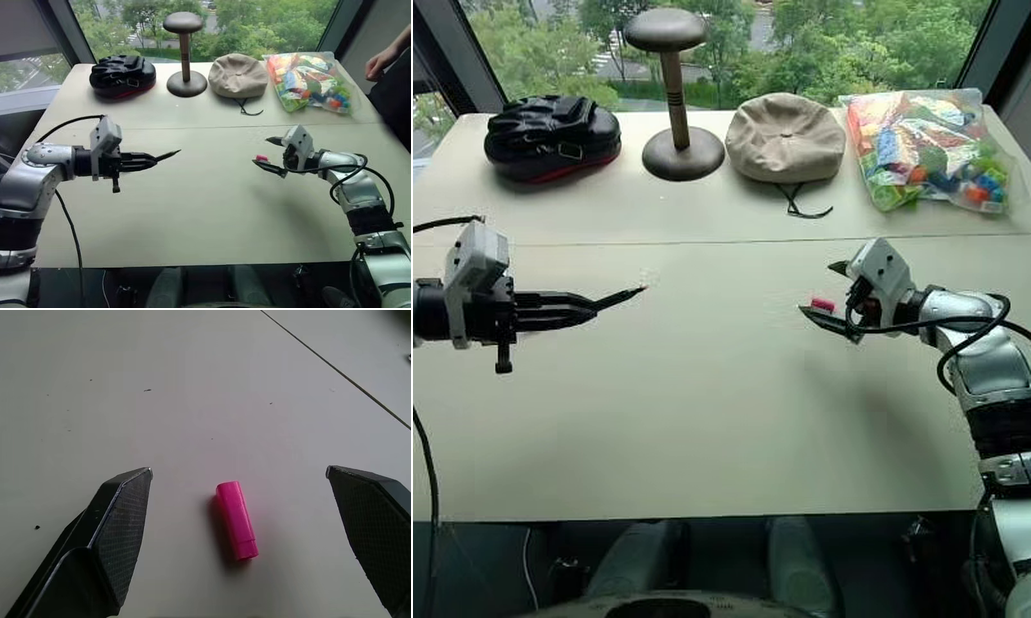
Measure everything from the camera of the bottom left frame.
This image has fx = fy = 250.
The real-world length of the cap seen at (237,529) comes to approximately 3.6 cm.
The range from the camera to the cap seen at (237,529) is 11.3 cm.
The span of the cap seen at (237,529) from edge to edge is 1.2 cm.
